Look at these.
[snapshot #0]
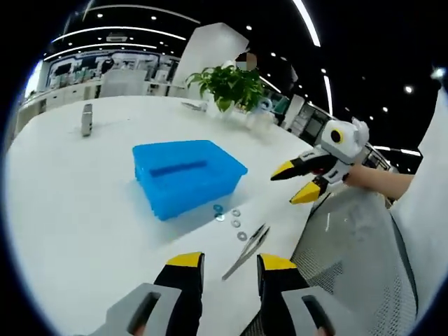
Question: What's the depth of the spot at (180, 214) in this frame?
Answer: 7.7 inches.

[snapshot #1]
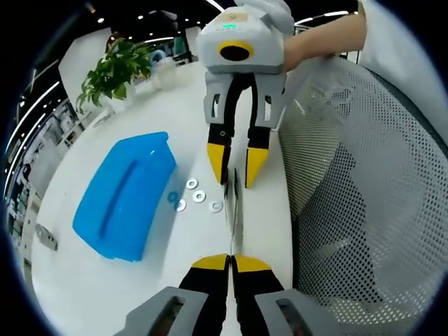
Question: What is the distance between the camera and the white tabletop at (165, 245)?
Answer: 5.6 inches.

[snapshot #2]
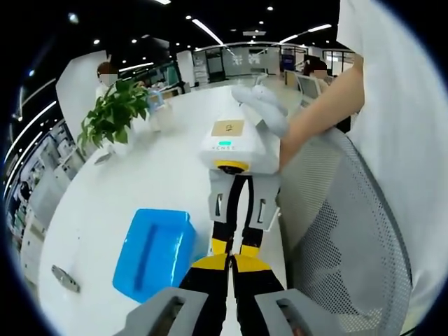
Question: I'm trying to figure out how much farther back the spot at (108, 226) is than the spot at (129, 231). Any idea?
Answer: 2.8 inches.

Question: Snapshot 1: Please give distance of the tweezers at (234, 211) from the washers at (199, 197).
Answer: 1.8 inches.

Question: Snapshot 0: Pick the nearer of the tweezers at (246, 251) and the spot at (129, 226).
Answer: The spot at (129, 226).

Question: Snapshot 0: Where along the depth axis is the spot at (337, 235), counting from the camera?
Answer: 9.4 inches.

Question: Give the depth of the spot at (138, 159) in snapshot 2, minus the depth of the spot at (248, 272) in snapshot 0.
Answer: 12.9 inches.

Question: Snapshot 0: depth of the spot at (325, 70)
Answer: 80.3 inches.

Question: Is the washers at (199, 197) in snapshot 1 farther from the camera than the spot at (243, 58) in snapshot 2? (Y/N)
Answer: N.

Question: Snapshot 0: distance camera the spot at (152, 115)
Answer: 19.1 inches.

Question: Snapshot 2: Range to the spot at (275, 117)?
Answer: 3.6 inches.

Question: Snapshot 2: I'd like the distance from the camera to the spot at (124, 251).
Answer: 7.3 inches.

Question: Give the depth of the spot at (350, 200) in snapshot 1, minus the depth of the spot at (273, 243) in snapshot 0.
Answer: -3.2 inches.

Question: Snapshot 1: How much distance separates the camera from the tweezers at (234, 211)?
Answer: 6.3 inches.

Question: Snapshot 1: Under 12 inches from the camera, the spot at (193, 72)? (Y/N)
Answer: N.

